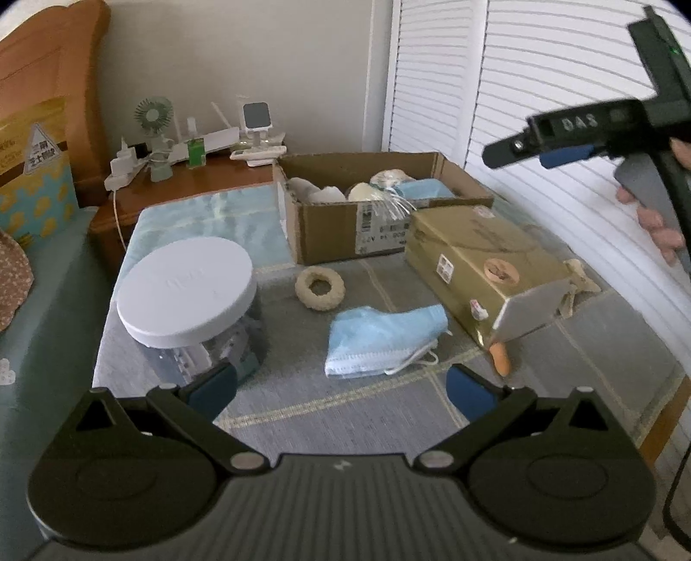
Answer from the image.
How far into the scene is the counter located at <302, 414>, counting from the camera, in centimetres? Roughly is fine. Somewhere near 20 cm.
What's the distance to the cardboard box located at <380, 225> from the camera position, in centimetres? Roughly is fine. Close to 30 cm.
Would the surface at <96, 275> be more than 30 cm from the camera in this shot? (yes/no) yes
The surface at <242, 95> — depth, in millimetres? Somewhere near 783 mm.
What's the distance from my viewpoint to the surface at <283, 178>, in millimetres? That's 303 mm.
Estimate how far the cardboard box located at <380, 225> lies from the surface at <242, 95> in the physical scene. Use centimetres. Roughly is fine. approx 77 cm
